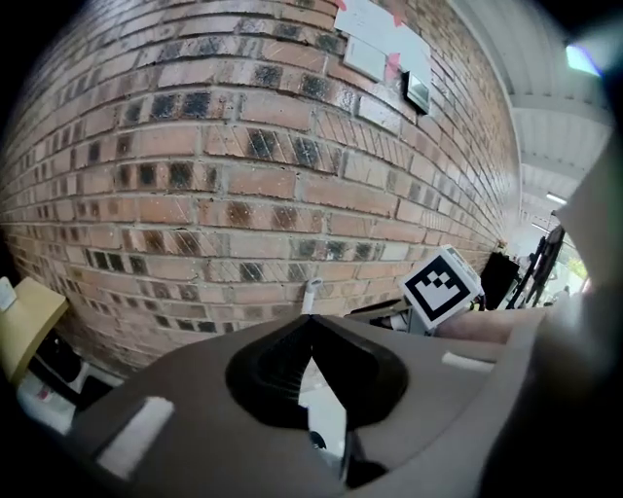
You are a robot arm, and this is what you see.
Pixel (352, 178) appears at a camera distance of 0.27 metres.
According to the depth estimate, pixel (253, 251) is 0.27 metres from the camera.
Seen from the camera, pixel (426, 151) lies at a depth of 0.29 metres.
